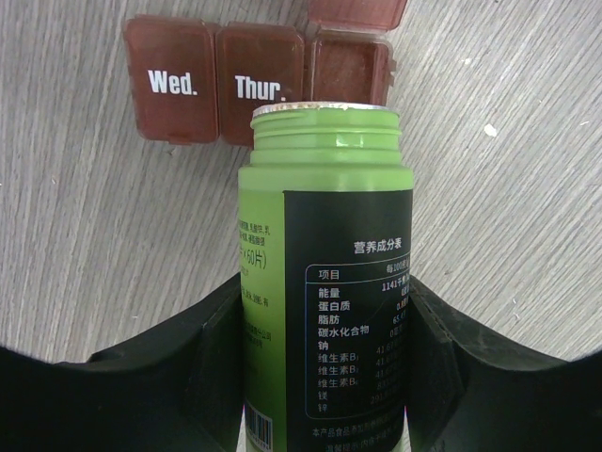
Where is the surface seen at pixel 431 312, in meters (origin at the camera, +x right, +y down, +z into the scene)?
(0.032, 0.021, 0.096)

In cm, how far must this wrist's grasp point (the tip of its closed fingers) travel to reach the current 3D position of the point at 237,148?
6.4

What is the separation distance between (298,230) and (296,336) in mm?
24

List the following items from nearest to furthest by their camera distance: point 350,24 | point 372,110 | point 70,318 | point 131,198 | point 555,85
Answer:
point 372,110
point 350,24
point 555,85
point 131,198
point 70,318

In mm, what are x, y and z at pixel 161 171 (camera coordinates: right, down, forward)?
(-59, -23, 176)

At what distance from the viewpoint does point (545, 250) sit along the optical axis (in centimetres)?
18.3

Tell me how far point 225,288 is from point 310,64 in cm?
7.6

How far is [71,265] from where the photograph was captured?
0.666 feet

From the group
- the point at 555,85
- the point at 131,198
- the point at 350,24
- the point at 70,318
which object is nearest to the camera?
the point at 350,24

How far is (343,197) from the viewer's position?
9.2 cm

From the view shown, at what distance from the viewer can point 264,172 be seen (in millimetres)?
97

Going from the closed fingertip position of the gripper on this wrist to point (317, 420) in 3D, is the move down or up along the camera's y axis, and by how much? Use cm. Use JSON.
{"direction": "down", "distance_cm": 3.0}

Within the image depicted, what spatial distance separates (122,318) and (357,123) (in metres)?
0.179

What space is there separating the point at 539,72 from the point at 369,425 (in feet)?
0.486

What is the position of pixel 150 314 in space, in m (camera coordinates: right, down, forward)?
(-0.077, 0.046, 0.216)

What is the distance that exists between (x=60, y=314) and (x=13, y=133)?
0.315 feet

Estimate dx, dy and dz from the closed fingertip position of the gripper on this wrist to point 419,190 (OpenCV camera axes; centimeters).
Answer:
(4.4, -3.4, 2.4)

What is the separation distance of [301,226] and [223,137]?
0.215 feet

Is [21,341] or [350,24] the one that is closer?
[350,24]

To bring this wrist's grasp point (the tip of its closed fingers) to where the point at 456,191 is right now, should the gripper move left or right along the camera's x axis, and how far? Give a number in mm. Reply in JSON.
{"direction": "right", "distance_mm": 60}

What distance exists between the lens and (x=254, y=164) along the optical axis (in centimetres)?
10.6

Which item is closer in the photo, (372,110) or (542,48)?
(372,110)

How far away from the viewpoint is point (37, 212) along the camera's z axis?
19.0cm

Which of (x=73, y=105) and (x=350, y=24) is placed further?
(x=73, y=105)

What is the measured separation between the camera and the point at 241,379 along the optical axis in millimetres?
44

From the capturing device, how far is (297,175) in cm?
9.3

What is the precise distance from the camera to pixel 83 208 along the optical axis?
18.8 centimetres
